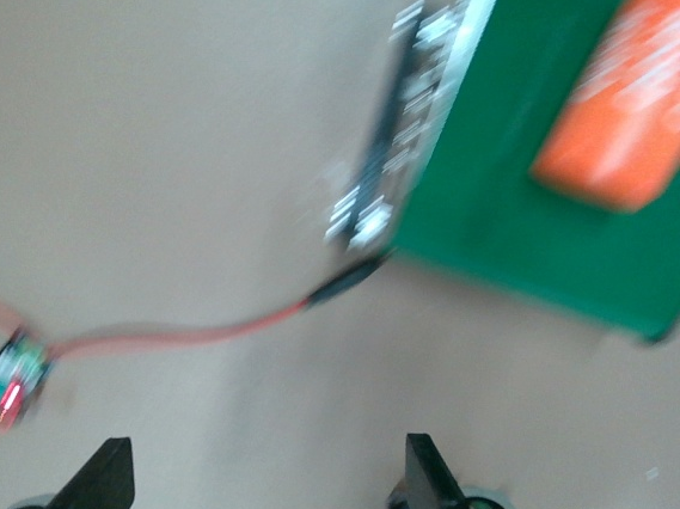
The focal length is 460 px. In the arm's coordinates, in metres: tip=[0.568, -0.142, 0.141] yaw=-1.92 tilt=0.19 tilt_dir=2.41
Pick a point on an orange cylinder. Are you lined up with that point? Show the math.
Orange cylinder: pixel (610, 153)
Where the gripper would land: (301, 305)
Offset right in the picture ≈ 0.139 m
Offset up in the picture ≈ 0.098 m
Picture right, in the arm's axes = (cos(yaw), sin(yaw)) = (cos(-1.92), sin(-1.92)) = (-0.342, -0.940)
Picture up, in the arm's axes = (-sin(yaw), cos(yaw)) = (0.940, -0.342)
Move = offset right · picture right + offset up · picture up = 0.139 · (-0.342, -0.940) + 0.098 · (0.940, -0.342) = (0.045, -0.164) m
Goal = tip + move = (0.568, -0.142) + (0.045, -0.164) = (0.613, -0.306) m
Length of the move = √(0.045² + (-0.164)²) = 0.170 m
Lined up (within 0.02 m)? 0.170 ≥ 0.02, so no
